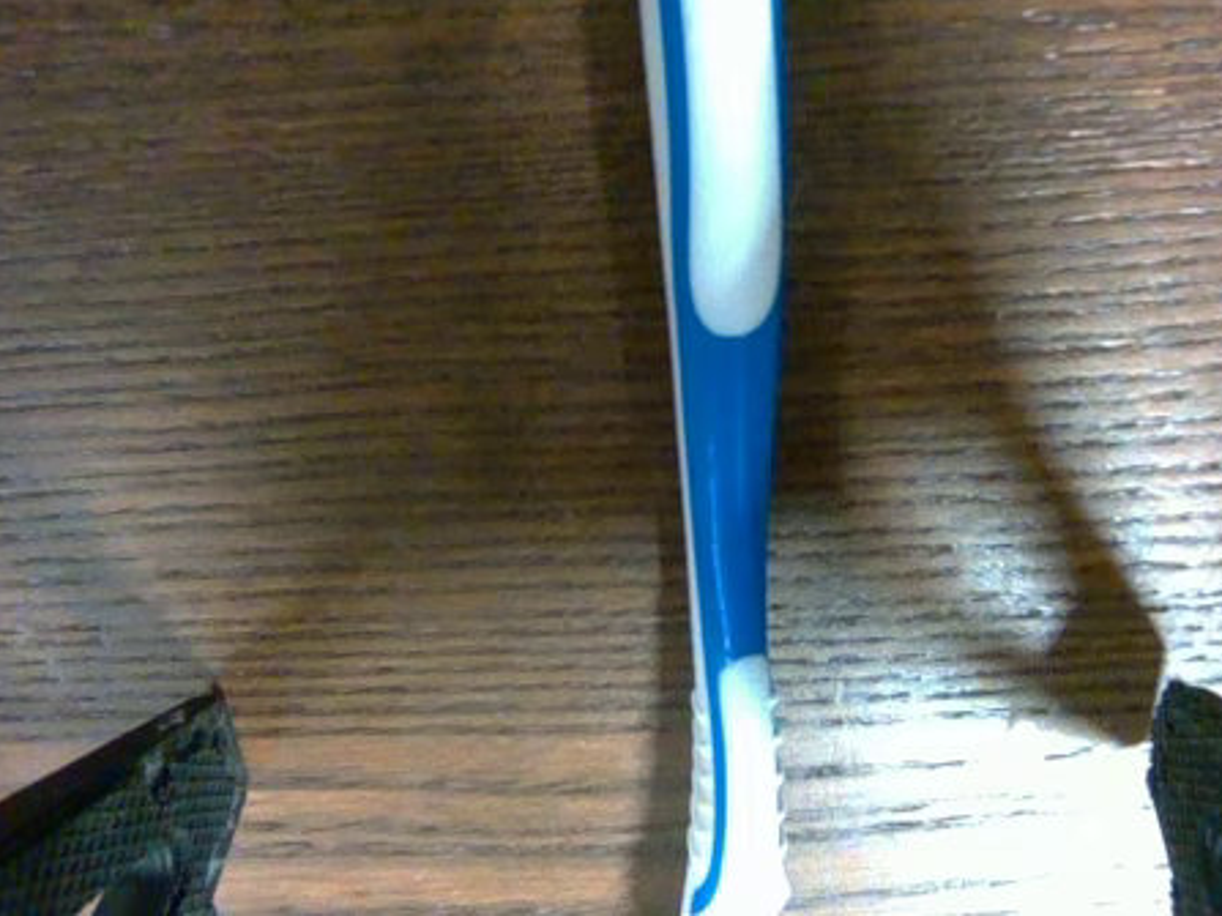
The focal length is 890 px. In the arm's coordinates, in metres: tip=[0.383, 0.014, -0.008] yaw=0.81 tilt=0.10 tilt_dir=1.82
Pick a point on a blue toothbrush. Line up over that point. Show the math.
Blue toothbrush: pixel (725, 343)
Going straight down, the gripper lands at: (661, 724)
Gap right in the picture: about 0.005 m
Gap up in the picture: about 0.046 m
Picture right, in the arm's axes = (cos(yaw), sin(yaw)) = (cos(0.81), sin(0.81)) = (0.689, 0.724)
Picture up, in the arm's axes = (-sin(yaw), cos(yaw)) = (-0.724, 0.689)
Move = gap right * picture right + gap up * picture up = 0.005 * (0.689, 0.724) + 0.046 * (-0.724, 0.689) = (-0.030, 0.035) m
Target = tip + move = (0.383, 0.014) + (-0.030, 0.035) = (0.353, 0.049) m
Length of the move = sqrt((-0.030)^2 + 0.035^2) = 0.046 m
Lined up before moving (within 0.02 m)? 0.046 >= 0.02, so no
